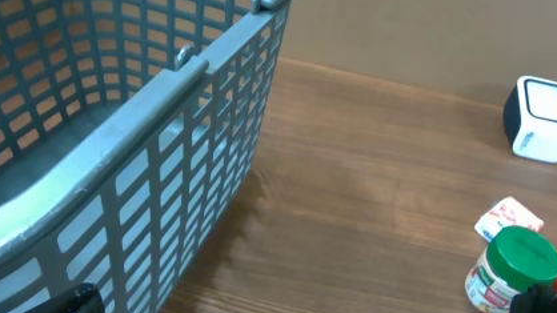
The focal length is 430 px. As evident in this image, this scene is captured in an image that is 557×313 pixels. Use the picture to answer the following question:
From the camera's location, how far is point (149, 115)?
185mm

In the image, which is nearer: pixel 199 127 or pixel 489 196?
pixel 199 127

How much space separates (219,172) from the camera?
375 mm

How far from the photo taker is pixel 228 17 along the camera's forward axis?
1.498 feet

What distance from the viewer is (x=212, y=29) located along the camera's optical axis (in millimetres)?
516

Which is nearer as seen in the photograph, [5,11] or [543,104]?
[5,11]

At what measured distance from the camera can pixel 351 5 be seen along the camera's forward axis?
28.76 inches

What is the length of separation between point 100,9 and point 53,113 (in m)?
0.132

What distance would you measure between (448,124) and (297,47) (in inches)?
12.03

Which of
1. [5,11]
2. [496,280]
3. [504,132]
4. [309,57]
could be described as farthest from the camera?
[309,57]

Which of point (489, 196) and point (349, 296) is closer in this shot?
point (349, 296)

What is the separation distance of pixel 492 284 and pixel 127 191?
1.176ft

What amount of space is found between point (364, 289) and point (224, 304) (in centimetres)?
14.5

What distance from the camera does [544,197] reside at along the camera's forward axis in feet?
1.947

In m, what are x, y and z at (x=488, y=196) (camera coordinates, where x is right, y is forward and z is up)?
(0.295, 0.583, -0.056)

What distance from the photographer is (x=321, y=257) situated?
0.479 m

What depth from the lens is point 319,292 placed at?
445mm

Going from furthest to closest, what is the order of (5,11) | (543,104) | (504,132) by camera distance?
(504,132)
(543,104)
(5,11)

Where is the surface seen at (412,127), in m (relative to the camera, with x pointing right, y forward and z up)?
(0.219, 0.690, 0.048)

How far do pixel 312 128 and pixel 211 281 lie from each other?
0.971 feet

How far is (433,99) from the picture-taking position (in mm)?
764

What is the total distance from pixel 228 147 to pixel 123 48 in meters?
0.256

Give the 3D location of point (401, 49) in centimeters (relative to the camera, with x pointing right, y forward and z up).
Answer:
(22.2, 76.0, 19.2)
